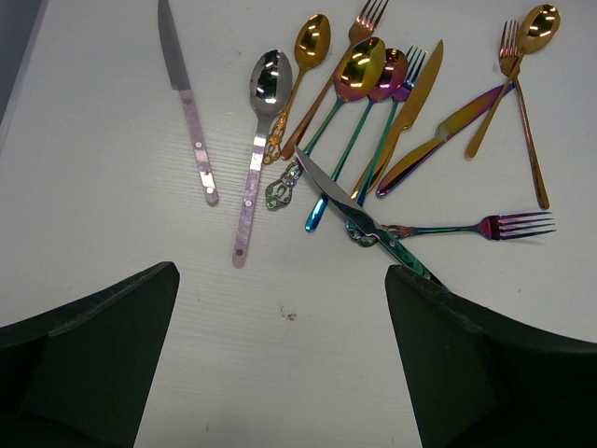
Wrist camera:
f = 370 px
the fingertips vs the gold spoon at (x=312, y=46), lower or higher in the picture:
Lower
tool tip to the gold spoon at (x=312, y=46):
294 mm
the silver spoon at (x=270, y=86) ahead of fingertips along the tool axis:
241 mm
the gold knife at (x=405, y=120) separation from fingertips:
287 mm
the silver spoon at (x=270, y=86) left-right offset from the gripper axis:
Left 18 mm
